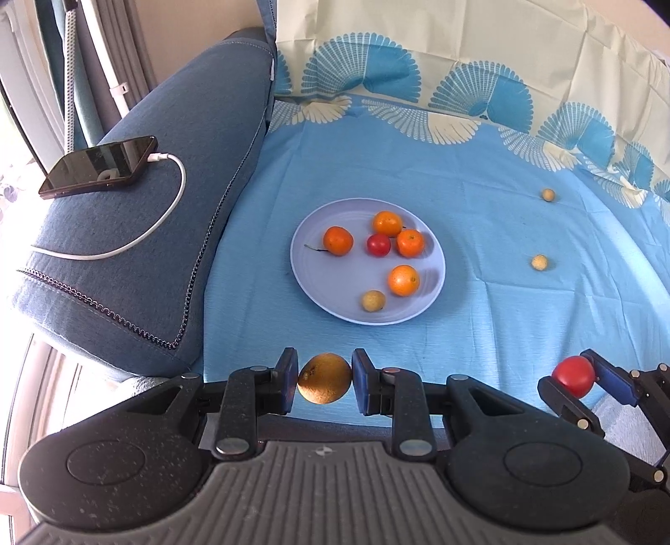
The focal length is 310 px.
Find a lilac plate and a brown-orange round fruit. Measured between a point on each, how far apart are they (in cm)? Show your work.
Lilac plate: pixel (336, 282), depth ≈ 37.3 cm
Brown-orange round fruit: pixel (403, 278), depth ≈ 34.8 cm
Gap across the image ≈ 7.6 cm
Depth gap = 37.3 - 34.8 = 2.5 cm
Total distance = √(gap across the image² + depth gap²) = √(7.6² + 2.5²) = 8.0 cm
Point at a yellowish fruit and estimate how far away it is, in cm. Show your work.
Location: (324, 379)
Edge pixels: (305, 398), (344, 359)
Apparent span = √((344 - 305)² + (398 - 359)²) = 55 px
Actual span ≈ 2.4 cm
Distance from the camera = focal length × actual span / apparent span = 310 × 2.4 / 55 = 13.5 cm
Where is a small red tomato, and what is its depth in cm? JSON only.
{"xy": [575, 373], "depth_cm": 13.7}
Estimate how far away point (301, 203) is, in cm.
44.3
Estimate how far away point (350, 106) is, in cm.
58.6
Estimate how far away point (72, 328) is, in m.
0.187
